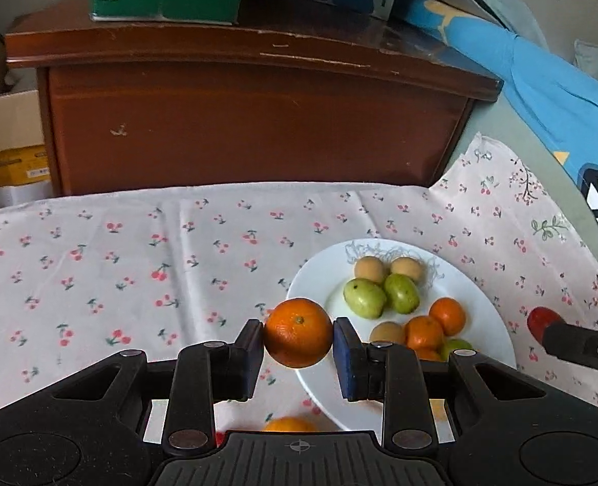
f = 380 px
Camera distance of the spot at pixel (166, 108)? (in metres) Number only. 0.297
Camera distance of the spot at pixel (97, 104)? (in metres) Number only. 0.271
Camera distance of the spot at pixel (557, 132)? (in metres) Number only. 0.315
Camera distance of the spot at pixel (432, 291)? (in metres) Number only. 0.339
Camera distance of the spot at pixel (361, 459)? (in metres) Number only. 0.055
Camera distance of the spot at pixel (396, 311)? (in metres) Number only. 0.309
